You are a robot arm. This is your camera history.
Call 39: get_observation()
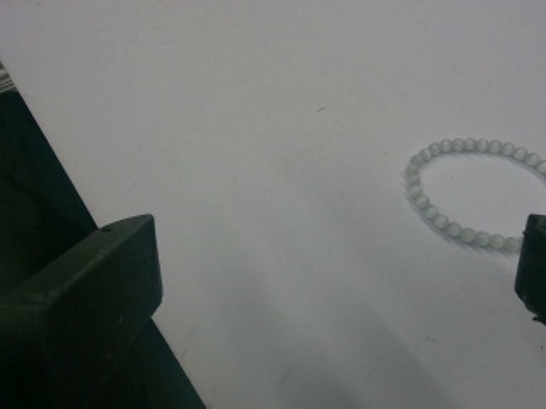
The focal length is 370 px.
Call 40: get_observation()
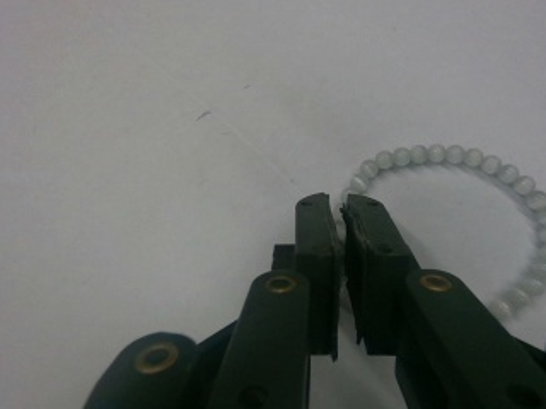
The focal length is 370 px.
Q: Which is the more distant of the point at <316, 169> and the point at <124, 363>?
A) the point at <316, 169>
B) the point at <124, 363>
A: A)
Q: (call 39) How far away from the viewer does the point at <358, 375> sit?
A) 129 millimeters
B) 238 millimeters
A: A)
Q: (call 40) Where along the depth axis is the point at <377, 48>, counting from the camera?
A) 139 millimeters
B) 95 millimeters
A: A)
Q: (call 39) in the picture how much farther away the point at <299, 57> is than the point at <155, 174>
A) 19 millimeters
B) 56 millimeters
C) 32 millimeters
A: C)
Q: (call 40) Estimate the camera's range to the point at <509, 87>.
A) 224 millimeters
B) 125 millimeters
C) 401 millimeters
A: B)
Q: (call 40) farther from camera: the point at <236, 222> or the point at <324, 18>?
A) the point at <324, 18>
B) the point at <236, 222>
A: A)
